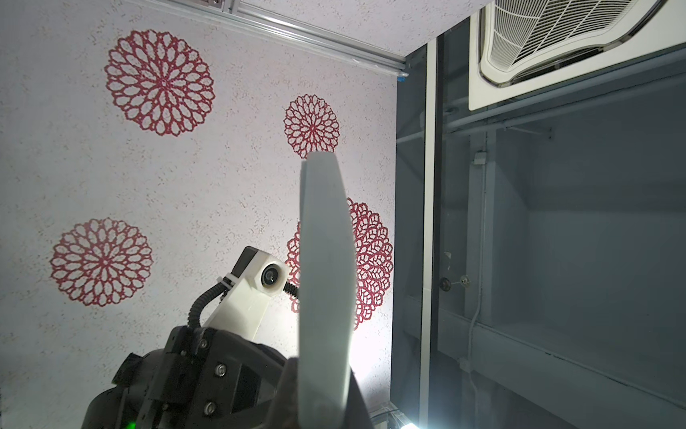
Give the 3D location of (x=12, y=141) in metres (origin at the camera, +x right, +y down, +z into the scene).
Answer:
(-0.605, -0.126, 0.435)

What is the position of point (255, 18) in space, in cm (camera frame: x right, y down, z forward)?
(-21.2, -43.9, 63.4)

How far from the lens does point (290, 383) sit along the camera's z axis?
7.8cm

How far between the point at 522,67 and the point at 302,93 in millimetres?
1539

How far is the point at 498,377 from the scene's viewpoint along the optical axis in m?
2.209

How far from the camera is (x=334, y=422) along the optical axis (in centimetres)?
6.3

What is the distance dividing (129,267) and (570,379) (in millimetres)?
2428

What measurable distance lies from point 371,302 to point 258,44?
0.757 meters

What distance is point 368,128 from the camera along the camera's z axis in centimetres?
84.6

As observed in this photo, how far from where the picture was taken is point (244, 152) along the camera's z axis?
654 mm

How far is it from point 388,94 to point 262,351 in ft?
2.790

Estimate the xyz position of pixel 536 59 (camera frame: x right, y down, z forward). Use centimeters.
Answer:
(105.0, -79.0, 159.8)

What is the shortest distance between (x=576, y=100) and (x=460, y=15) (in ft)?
4.904

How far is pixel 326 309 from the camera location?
60mm

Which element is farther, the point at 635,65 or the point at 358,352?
the point at 635,65

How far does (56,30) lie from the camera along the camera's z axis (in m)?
0.464

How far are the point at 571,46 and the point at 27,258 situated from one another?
216.8cm

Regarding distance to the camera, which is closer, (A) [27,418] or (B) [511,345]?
(A) [27,418]

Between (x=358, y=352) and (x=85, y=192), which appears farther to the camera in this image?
(x=358, y=352)

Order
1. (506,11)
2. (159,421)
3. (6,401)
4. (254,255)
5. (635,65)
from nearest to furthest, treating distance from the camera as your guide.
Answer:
(159,421) → (254,255) → (6,401) → (635,65) → (506,11)

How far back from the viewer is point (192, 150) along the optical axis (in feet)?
1.946

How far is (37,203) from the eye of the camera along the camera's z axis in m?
0.454

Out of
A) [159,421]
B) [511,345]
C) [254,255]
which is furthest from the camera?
[511,345]
